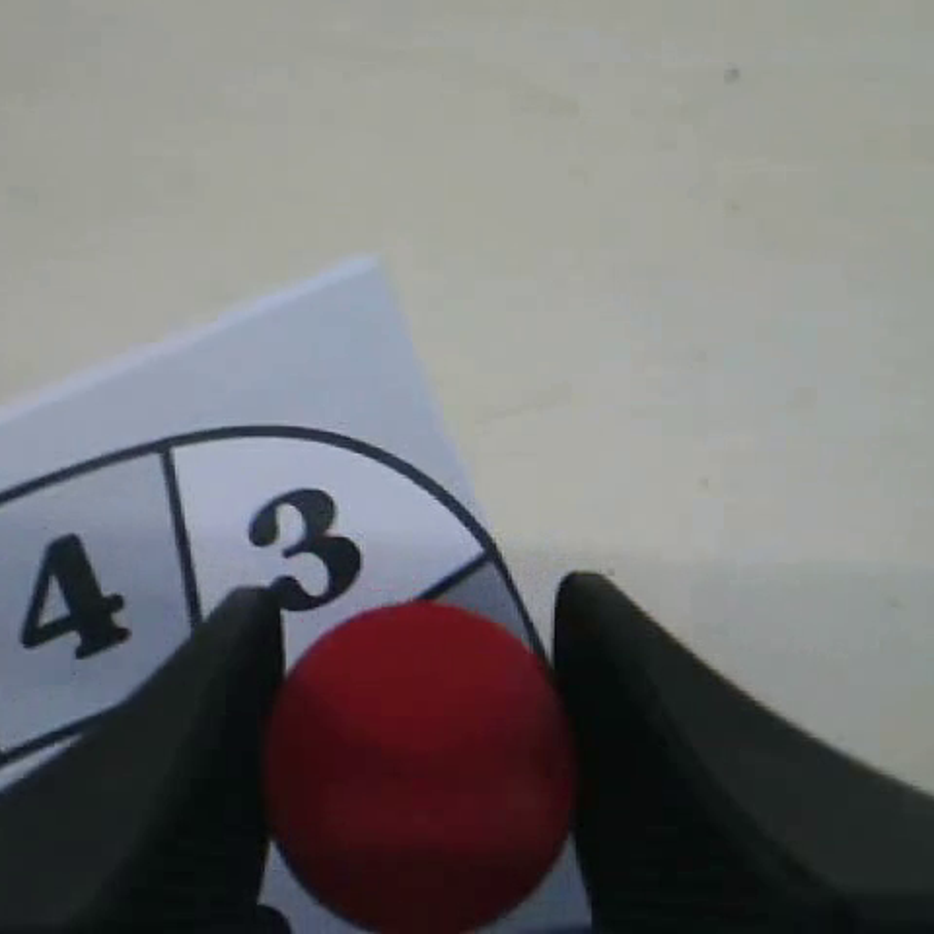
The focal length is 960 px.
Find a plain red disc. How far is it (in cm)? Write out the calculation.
Location: (423, 763)
Endpoints: (265, 768), (573, 768)
Size in the image = 573 - 265 = 308 px
Actual size ≈ 3.2 cm
Depth = focal length * actual size / size in the image = 960 * 3.2 / 308 = 10.0 cm
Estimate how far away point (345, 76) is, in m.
0.201
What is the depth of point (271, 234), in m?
0.195
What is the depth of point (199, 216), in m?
0.196
